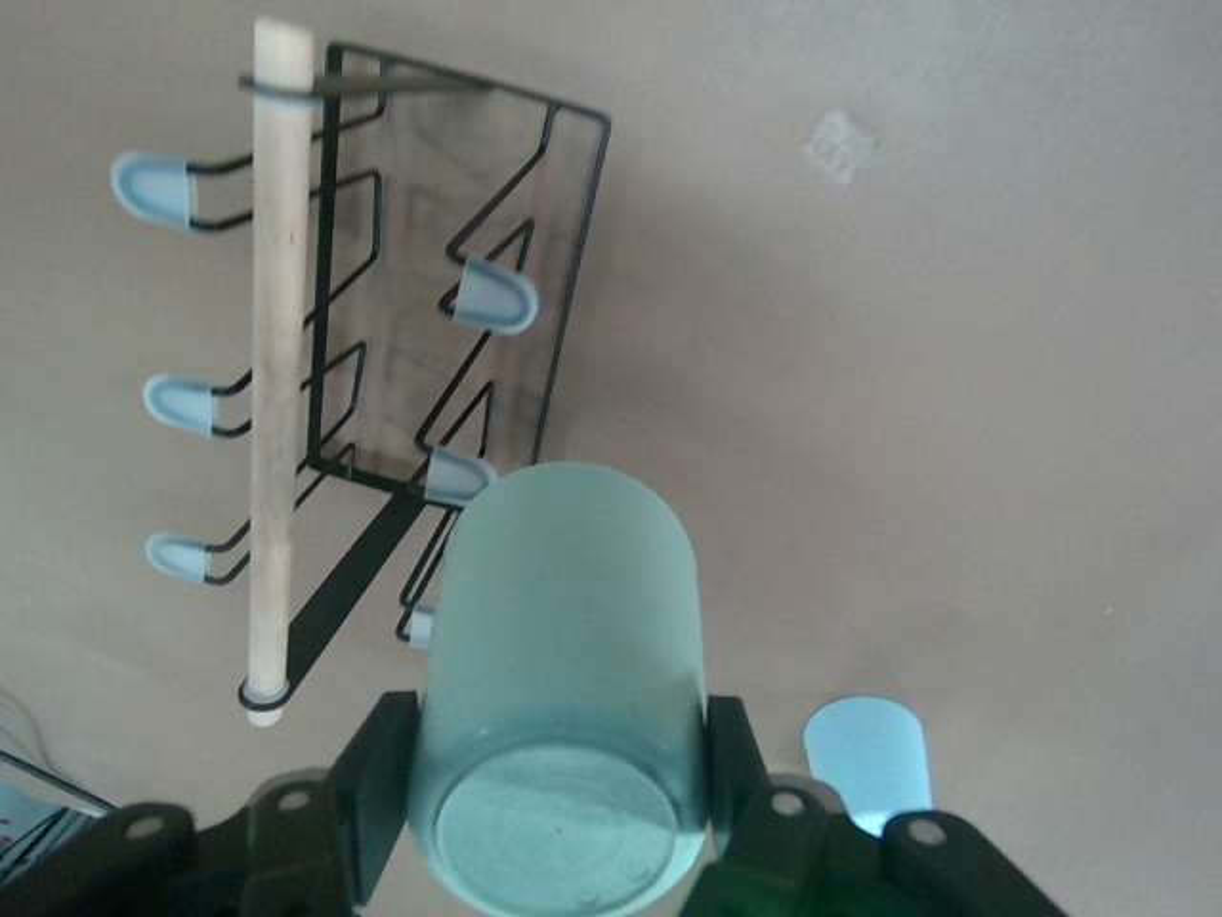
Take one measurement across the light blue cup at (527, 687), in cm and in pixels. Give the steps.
Physical span ≈ 5.6 cm
Endpoints: (426, 683), (703, 696)
Span in pixels = √((703 - 426)² + (696 - 683)²) = 277 px
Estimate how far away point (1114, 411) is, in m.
0.368
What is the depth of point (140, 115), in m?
0.365
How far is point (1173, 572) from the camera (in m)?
0.404
